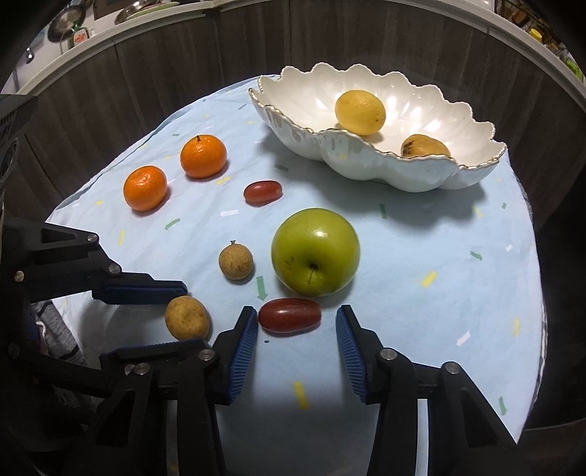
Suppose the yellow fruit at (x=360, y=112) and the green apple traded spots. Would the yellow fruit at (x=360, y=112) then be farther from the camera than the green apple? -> no
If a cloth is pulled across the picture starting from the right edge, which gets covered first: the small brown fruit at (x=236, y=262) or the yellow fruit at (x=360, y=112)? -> the yellow fruit
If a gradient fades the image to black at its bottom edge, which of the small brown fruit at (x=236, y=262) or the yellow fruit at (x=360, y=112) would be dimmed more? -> the small brown fruit
